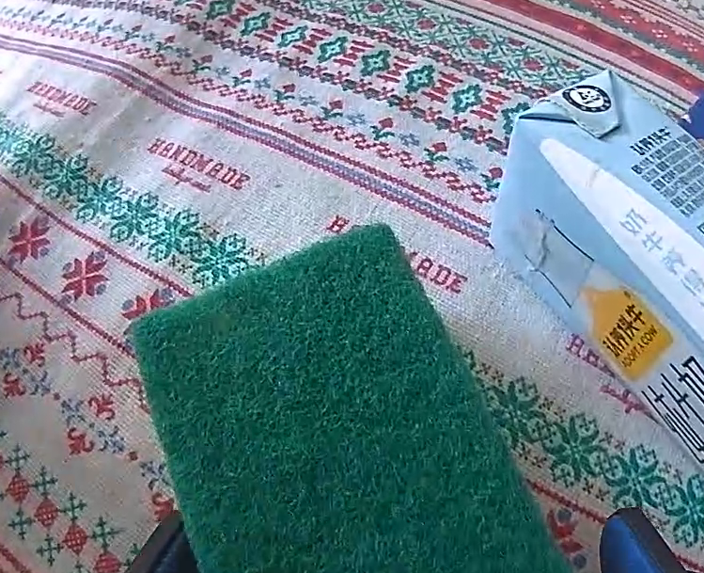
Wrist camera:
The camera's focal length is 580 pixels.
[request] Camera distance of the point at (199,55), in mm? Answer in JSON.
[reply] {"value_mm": 190}
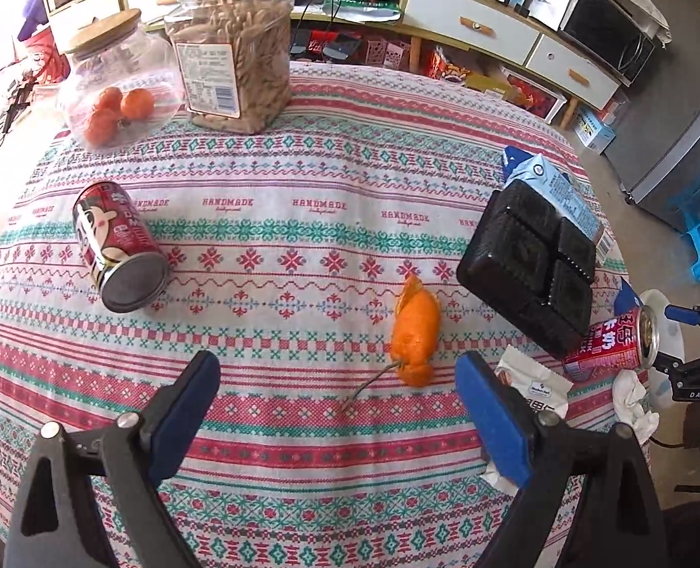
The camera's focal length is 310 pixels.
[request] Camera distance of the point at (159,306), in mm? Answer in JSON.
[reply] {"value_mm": 176}
